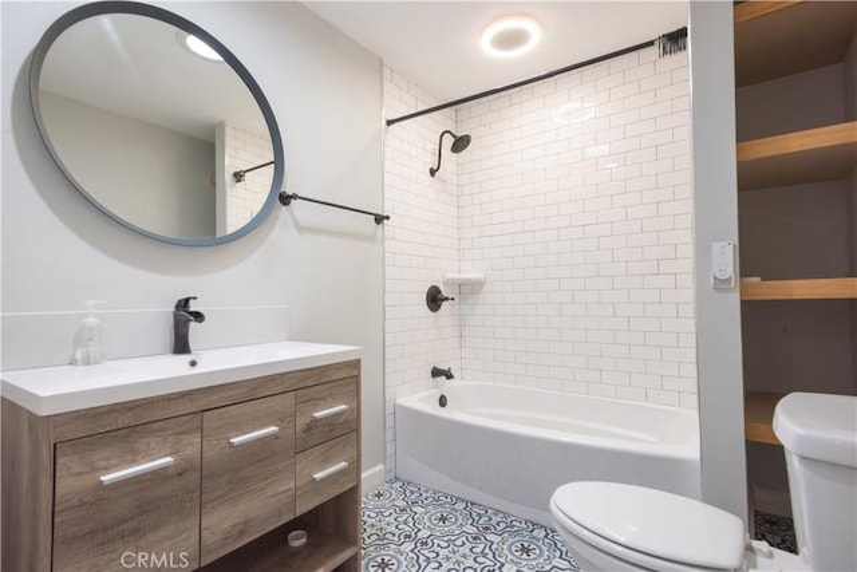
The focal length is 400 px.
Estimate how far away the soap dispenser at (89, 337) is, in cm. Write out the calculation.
Edges: (88, 300), (88, 365)
True size ≈ 20.3 cm
Size in the image = 365 - 300 = 65 px
Depth = focal length · true size / size in the image = 400 · 20.3 / 65 = 124.9 cm
